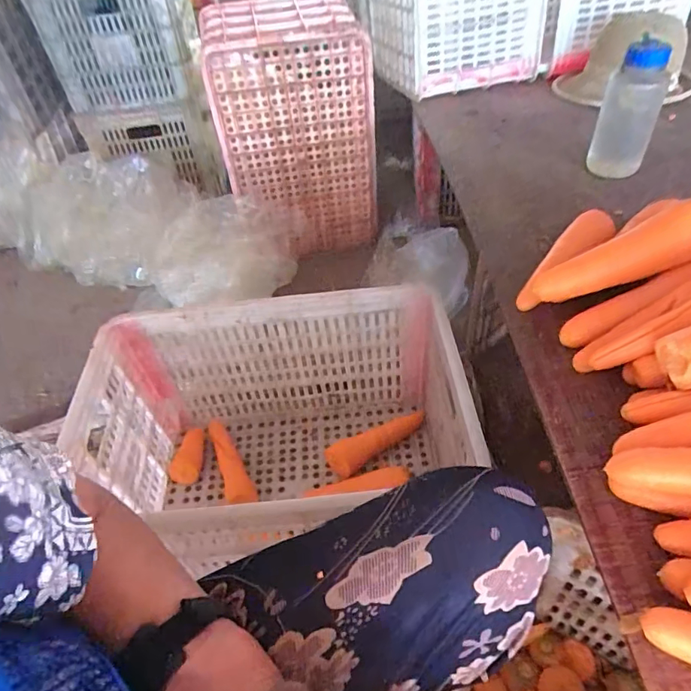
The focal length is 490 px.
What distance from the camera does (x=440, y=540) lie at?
0.33 metres

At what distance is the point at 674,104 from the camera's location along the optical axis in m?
0.95

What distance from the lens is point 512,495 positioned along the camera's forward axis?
1.119ft

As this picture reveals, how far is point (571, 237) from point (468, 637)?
0.50 metres

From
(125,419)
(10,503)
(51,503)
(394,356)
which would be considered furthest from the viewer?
(394,356)

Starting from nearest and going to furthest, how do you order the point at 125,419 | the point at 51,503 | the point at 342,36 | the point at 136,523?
the point at 51,503 < the point at 136,523 < the point at 125,419 < the point at 342,36

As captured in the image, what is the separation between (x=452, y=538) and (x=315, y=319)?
19.65 inches

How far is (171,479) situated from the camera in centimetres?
84.3

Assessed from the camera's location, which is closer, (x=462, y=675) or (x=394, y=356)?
(x=462, y=675)

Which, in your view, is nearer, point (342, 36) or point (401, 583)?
point (401, 583)

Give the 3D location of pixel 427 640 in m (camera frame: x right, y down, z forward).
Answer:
(0.055, 0.196, 0.310)

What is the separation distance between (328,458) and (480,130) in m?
0.76

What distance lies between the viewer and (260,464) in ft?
2.87

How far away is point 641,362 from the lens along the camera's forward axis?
0.47 meters

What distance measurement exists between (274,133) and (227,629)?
40.34 inches

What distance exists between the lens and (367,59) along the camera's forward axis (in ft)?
3.40

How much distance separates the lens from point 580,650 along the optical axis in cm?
60.0

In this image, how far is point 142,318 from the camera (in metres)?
0.76

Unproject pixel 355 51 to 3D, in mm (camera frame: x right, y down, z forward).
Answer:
(21, -572, 1021)

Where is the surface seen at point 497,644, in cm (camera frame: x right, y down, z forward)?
(10.7, 21.0, 32.6)

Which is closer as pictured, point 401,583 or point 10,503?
point 10,503

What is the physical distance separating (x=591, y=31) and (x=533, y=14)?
135 mm

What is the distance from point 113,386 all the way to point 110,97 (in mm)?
978
